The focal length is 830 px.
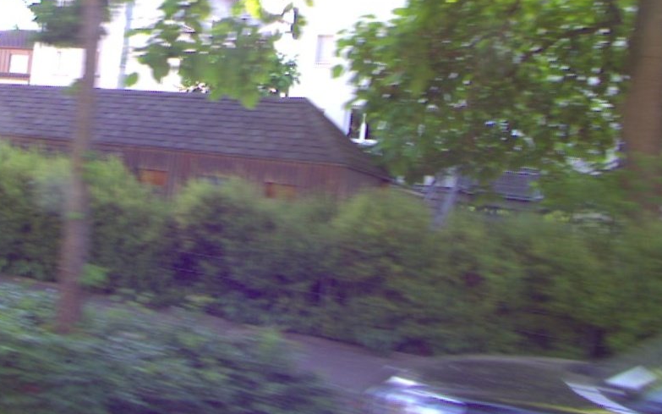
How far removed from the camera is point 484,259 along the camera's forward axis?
27.4 ft

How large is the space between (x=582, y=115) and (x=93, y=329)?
10.2 meters

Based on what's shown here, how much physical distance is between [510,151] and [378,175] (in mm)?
4240

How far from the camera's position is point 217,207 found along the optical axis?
373 inches

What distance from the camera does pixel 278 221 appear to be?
9.49 m

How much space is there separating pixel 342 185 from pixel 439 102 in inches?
181

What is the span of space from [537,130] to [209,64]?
7553 mm

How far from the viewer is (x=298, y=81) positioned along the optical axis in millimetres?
27367

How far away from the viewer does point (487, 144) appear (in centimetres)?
1524

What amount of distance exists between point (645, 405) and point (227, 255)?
6.37m

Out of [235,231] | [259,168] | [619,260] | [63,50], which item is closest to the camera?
[63,50]

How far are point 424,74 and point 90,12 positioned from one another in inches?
268

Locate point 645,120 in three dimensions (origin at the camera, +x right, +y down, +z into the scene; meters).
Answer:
(3.21, -0.88, 9.69)

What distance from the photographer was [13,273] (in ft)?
34.0

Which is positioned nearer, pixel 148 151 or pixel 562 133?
pixel 148 151

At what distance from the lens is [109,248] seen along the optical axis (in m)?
9.81

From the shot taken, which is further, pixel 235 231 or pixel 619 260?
pixel 235 231

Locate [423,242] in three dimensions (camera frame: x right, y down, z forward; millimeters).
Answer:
(874, 342, 8738)

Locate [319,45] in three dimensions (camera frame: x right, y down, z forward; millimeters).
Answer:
(-573, -6177, 33671)

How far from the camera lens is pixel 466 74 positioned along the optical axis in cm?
1407

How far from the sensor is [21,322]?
568 centimetres

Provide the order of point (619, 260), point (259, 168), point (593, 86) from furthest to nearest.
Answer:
1. point (593, 86)
2. point (259, 168)
3. point (619, 260)

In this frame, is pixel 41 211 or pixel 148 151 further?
pixel 148 151
